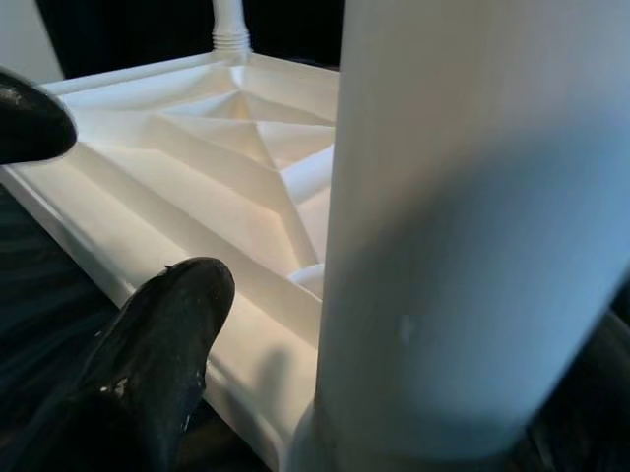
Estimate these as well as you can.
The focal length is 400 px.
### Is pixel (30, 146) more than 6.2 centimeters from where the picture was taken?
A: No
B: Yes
B: Yes

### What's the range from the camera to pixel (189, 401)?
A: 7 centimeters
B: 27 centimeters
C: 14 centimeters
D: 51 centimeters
A: 7 centimeters

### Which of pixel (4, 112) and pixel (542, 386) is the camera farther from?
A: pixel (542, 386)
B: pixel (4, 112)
B: pixel (4, 112)

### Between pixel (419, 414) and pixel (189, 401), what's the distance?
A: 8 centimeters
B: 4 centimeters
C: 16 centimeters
B: 4 centimeters

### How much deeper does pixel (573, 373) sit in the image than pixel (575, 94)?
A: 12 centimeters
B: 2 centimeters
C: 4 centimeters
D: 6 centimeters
B: 2 centimeters

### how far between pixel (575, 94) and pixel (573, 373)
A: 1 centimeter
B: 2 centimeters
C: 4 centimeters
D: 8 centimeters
C: 4 centimeters

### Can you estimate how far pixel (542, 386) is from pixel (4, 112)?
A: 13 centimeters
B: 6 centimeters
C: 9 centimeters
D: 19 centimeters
A: 13 centimeters

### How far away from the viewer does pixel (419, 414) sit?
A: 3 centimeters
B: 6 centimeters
B: 6 centimeters

